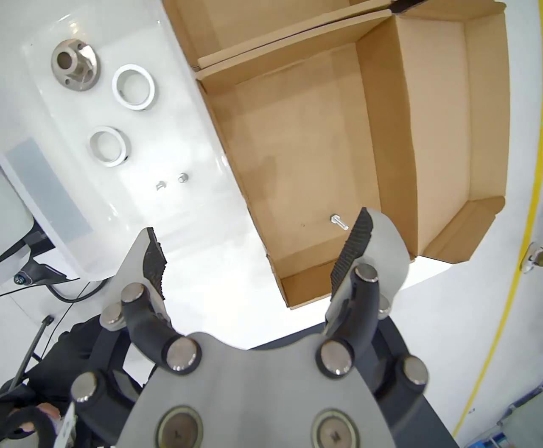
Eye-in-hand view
**Question:** Measured from the camera, is the small bolt near [339, 222] farther than the spot at [301, 106]?
**Answer:** Yep.

**Question:** Of the spot at [466, 162] and the spot at [426, 207], which is a longer way from the camera?
**Answer:** spot at [466, 162]

**Question:** Work out how far the spot at [281, 267] is from the camera's viewpoint. Answer in inches. Round it. Number only.
**Answer:** 14

